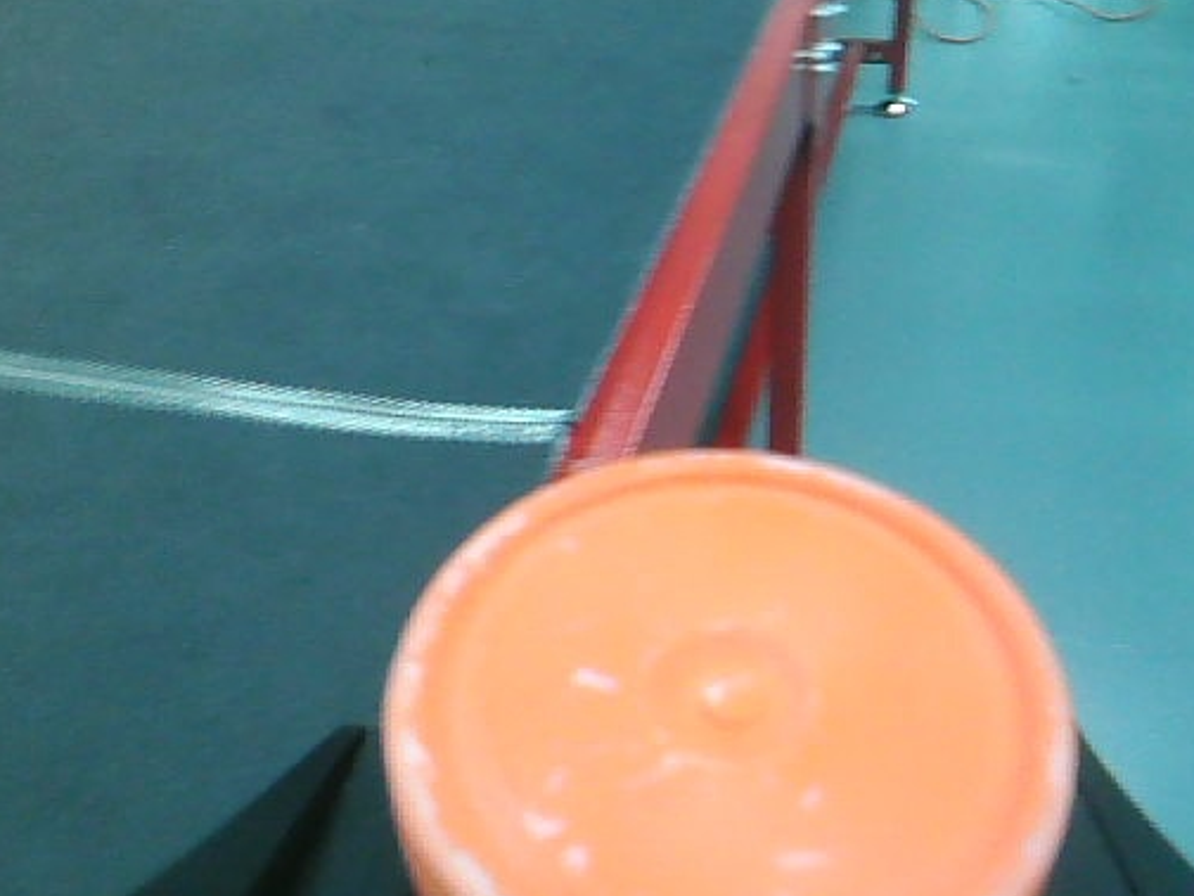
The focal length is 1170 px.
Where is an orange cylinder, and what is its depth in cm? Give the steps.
Position in the image: (730, 740)
Edge pixels: (389, 768), (1071, 768)
Size in pixels = 1071 - 389 = 682 px
Real size ≈ 4.9 cm
Depth = focal length · real size / size in pixels = 1170 · 4.9 / 682 = 8.4 cm
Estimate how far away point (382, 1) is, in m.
0.97
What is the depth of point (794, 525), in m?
0.10
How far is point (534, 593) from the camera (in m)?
0.09
